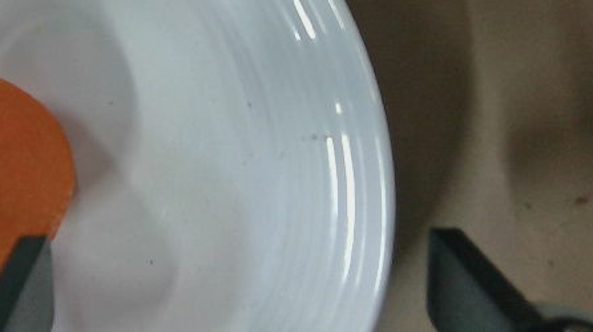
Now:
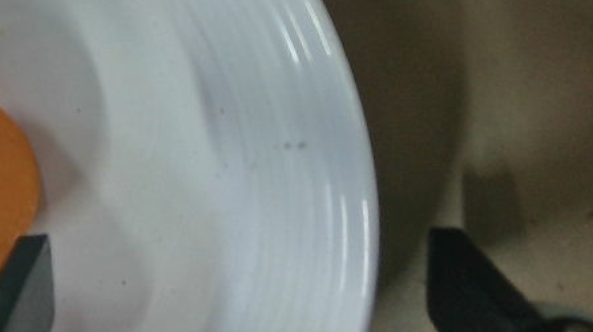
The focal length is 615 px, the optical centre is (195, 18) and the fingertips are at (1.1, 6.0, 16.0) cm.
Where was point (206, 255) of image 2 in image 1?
[232, 236]
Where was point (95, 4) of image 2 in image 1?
[129, 4]
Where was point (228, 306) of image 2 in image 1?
[254, 280]
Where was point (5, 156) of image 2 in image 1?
[45, 144]
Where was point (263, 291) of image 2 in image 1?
[289, 266]
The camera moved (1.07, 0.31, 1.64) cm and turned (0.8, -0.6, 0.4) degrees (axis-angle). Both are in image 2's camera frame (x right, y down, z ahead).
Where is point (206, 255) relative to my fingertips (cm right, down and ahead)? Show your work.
In image 1: (232, 236)
Lens distortion: small
With the camera's turn undone = (232, 236) rotated by (-0.8, 0.6, -0.4) degrees = (240, 246)
Shift in x = 240 - 206 = 34 px
Pixels from centre = 240 - 195 = 45 px
Depth = (focal length * move right - pixels from centre * move ahead) / shift = (615 * 1.07 - 45 * 1.64) / 34 = (658.05 - 73.8) / 34 = 584.25 / 34 = 17.2 cm
Right of the camera = (x - centre x) * depth / focal length = (206 - 195) * 17.2 / 615 = 0.3 cm
Down from the camera = (y - centre y) * depth / focal length = (255 - 18) * 17.2 / 615 = 6.6 cm
Offset = (right, down, depth) - fingertips = (0.3, 6.6, 17.2) - (1.1, 6.0, 16.0) = (-0.8, 0.6, 1.2) cm
Would closing now pinch that exact spot? maybe
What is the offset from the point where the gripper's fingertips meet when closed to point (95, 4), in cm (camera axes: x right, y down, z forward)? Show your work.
In image 1: (129, 4)
Lens distortion: small
With the camera's turn undone = (129, 4) rotated by (-0.8, 0.6, -0.4) degrees = (135, 13)
Shift in x = 135 - 95 = 40 px
Pixels from centre = 135 - 195 = -60 px
Depth = (focal length * move right - pixels from centre * move ahead) / shift = (615 * 1.07 - (-60) * 1.64) / 40 = (658.05 - (-98.4)) / 40 = 756.45 / 40 = 18.9 cm
Right of the camera = (x - centre x) * depth / focal length = (95 - 195) * 18.9 / 615 = -3.1 cm
Down from the camera = (y - centre y) * depth / focal length = (4 - 18) * 18.9 / 615 = -0.4 cm
Offset = (right, down, depth) - fingertips = (-3.1, -0.4, 18.9) - (1.1, 6.0, 16.0) = (-4.2, -6.4, 2.9) cm
Would closing now pinch that exact spot? no
